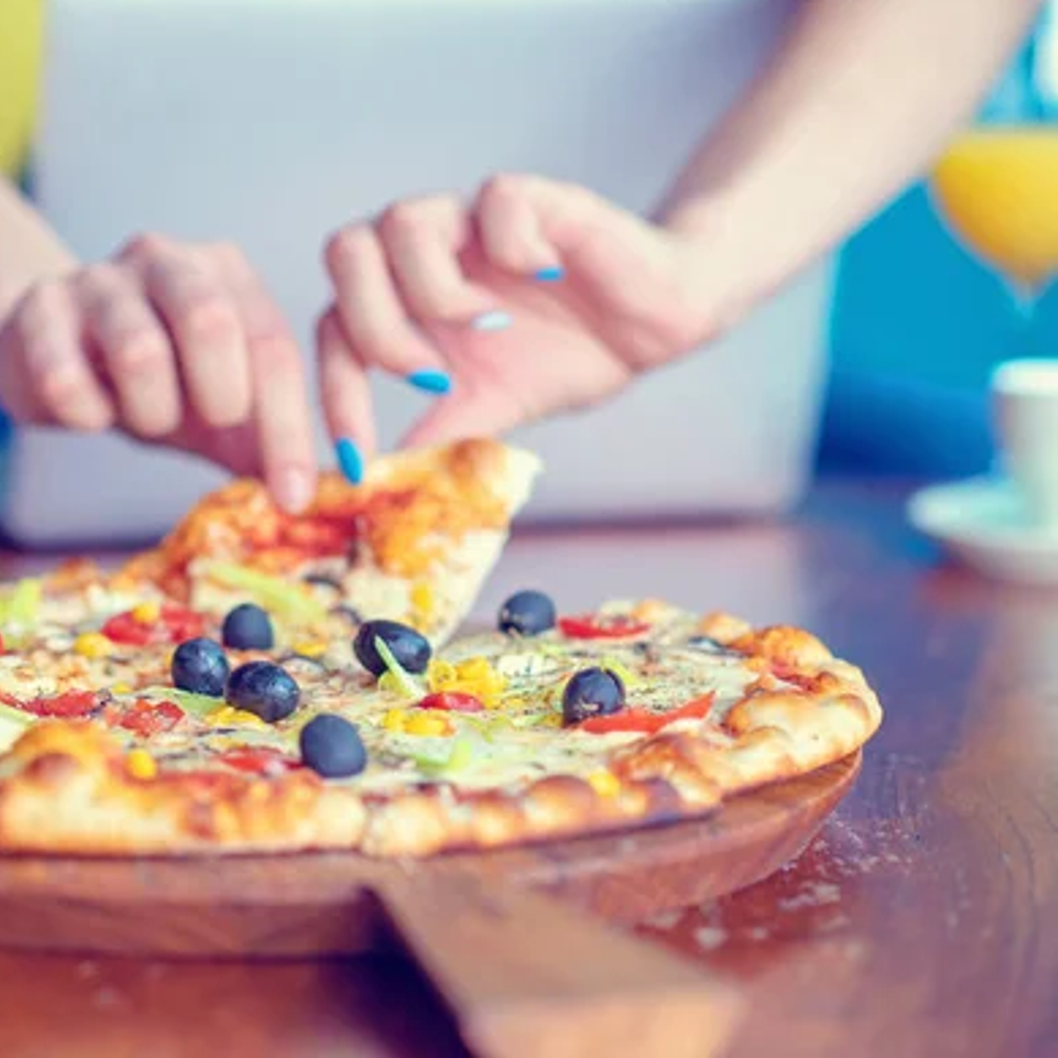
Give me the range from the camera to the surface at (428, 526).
Estimated at 88.5 centimeters.
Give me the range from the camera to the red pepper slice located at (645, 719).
Estimated at 74.7 centimeters.
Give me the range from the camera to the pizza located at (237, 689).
Estimated at 76.5 centimeters.
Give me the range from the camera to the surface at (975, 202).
Estimated at 124.5 centimeters.
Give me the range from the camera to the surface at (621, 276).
Estimated at 96.8 centimeters.
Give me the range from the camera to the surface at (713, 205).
Estimated at 101.6 centimeters.
